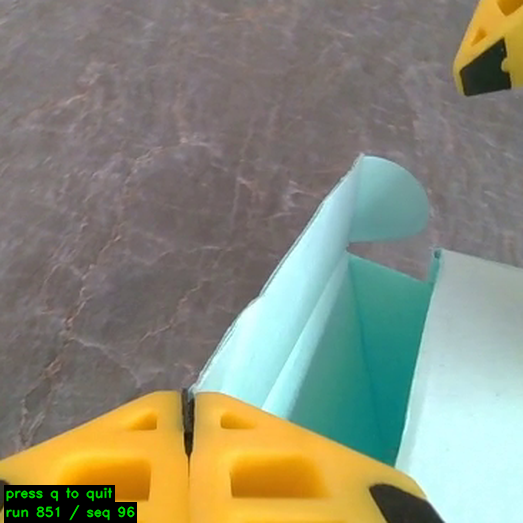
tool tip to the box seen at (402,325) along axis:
10.2 cm
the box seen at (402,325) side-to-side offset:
8.0 cm to the right
